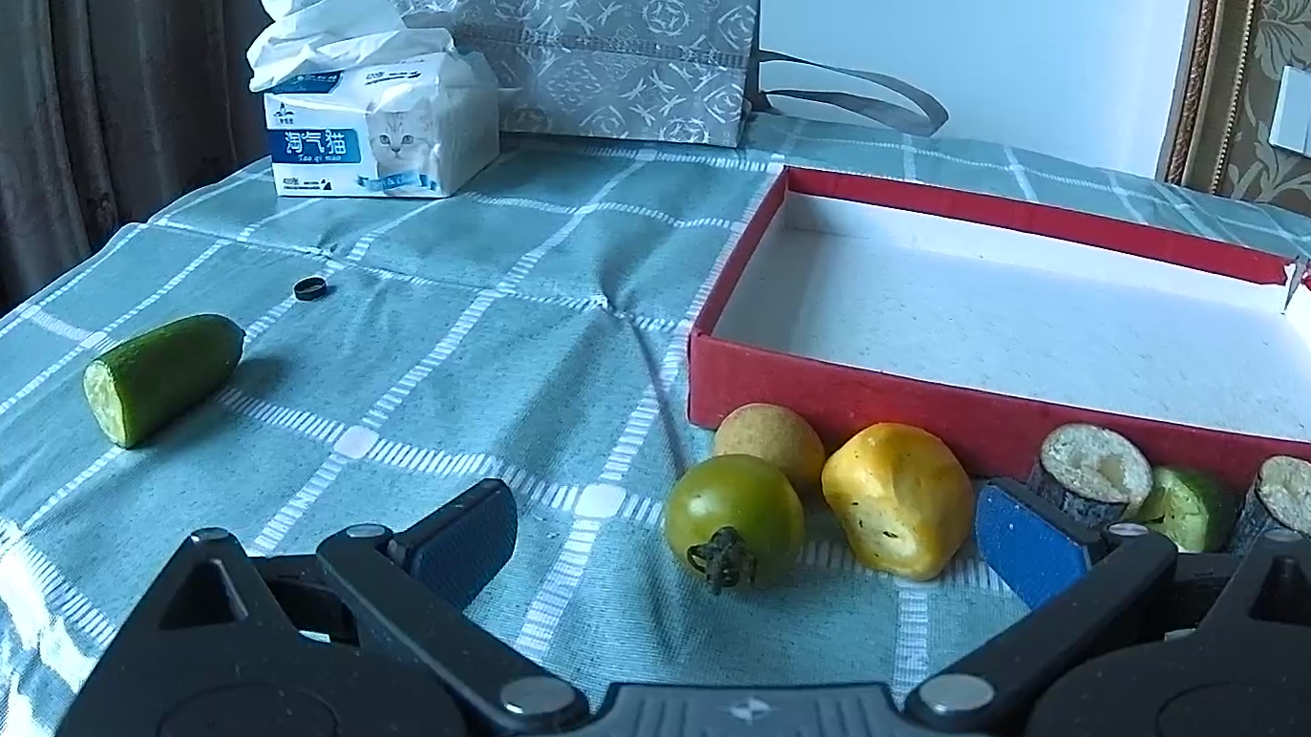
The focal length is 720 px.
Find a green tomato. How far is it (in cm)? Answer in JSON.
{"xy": [732, 515], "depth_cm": 16.0}
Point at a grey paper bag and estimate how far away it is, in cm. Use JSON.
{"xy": [615, 51], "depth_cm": 47.1}
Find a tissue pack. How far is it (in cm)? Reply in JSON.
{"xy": [398, 128], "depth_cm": 35.8}
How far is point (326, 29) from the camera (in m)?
0.347
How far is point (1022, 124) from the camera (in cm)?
71.9
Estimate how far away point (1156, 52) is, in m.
0.628
